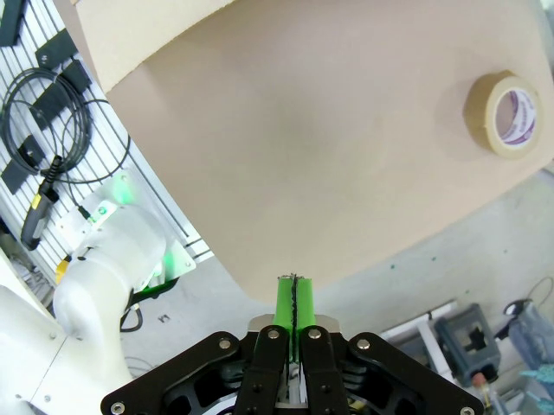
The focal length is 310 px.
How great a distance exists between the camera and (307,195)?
403 mm

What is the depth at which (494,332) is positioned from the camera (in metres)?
1.857

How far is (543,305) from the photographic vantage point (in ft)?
5.917

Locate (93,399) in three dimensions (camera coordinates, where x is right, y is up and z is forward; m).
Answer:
(-0.210, -0.211, 0.267)

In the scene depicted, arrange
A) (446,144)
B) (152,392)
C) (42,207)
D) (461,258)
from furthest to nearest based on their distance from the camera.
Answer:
1. (461,258)
2. (42,207)
3. (446,144)
4. (152,392)

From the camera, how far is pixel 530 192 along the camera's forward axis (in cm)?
137.0

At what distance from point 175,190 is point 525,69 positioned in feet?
1.746

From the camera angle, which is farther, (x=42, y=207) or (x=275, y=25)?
(x=42, y=207)

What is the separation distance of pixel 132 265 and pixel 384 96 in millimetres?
442

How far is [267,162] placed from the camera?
384 mm

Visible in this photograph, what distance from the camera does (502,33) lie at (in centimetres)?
30.0

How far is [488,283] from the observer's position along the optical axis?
5.326ft

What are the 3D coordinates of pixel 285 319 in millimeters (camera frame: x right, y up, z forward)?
(3, -40, 113)

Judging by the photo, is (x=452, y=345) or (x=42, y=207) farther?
(x=452, y=345)

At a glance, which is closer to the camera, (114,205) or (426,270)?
(114,205)

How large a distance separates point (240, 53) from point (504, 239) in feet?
5.958

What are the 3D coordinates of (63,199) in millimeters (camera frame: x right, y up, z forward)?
(-446, 30, 547)

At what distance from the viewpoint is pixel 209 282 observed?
1562 millimetres

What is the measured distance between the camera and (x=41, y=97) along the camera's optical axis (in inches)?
17.63

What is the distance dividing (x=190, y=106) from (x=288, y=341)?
0.324 meters

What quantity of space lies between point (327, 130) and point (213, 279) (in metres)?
1.325

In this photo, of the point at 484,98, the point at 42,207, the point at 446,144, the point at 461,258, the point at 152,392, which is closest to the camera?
the point at 152,392

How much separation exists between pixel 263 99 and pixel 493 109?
281 millimetres
